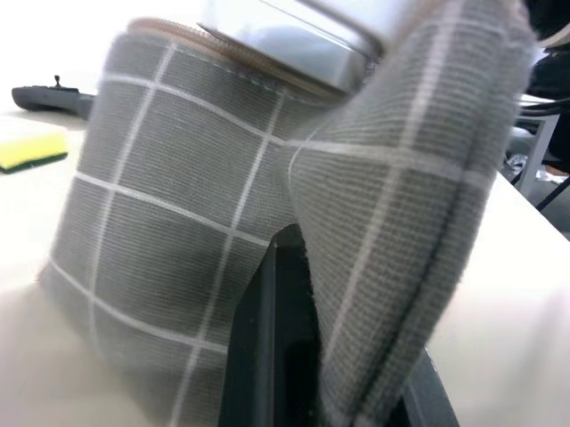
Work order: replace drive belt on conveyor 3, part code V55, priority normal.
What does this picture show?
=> It shows a close view of a grey pouch with a white check pattern at a black gripper, over a pale surface.
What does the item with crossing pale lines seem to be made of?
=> Woven fabric
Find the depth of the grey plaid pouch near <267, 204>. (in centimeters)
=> 9.2 cm
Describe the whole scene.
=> A grey plaid fabric pouch fills much of the view, with black gripper parts in front of it at the bottom. It is over a pale surface, with a yellow and dark item and a black object off to the left. Some dark, cluttered items and cables are in the background on the right.
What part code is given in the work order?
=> V55
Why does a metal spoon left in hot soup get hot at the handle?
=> Metal conducts heat well, so heat travels along the spoon from the soup to the handle.
